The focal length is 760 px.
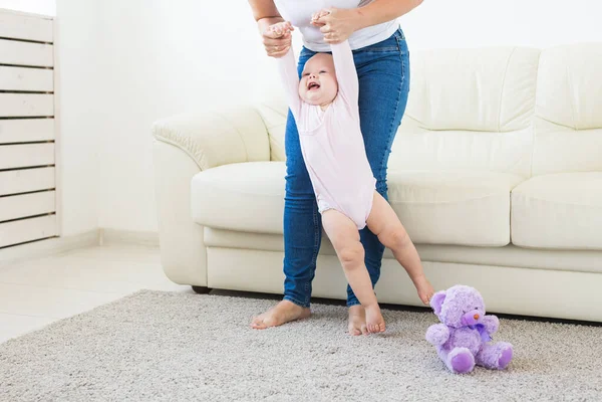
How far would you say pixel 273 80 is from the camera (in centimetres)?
314

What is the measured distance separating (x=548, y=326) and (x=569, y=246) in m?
0.22

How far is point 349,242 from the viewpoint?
1.89 metres

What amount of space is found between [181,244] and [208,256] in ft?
0.33

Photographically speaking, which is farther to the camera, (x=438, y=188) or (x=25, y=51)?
(x=25, y=51)

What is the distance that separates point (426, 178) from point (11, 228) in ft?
5.77

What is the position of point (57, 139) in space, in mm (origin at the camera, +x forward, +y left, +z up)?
(3219, 1032, 262)

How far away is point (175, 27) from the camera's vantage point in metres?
3.31

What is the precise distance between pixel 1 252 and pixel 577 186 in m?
2.15

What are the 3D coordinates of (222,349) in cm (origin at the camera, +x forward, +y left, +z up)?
(182, 19, -35)

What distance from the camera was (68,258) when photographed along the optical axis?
3131 millimetres

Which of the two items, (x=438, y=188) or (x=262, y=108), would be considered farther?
(x=262, y=108)

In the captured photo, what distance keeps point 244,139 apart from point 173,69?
0.91 meters

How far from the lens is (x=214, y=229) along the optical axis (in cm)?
234

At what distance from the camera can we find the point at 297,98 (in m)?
1.92

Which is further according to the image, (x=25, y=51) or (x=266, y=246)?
(x=25, y=51)

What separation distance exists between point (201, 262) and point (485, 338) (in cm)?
101

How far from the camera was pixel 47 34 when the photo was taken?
314 cm

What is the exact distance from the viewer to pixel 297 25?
1.91 metres

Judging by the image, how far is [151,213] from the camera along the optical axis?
3.42 metres

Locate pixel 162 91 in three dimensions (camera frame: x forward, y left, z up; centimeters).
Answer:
(336, 62, 48)

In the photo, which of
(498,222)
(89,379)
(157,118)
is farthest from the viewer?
(157,118)

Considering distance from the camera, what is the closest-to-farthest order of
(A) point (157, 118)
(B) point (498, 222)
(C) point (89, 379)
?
(C) point (89, 379)
(B) point (498, 222)
(A) point (157, 118)
